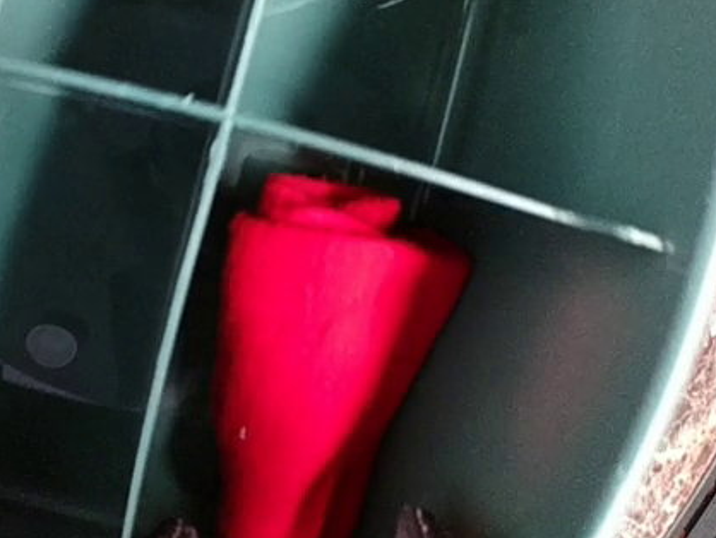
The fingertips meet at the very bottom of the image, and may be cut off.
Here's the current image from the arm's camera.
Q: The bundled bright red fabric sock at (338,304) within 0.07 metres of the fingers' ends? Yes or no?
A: Yes.
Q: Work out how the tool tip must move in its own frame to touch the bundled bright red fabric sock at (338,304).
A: Right 0.007 metres / up 0.033 metres / forward 0.023 metres.
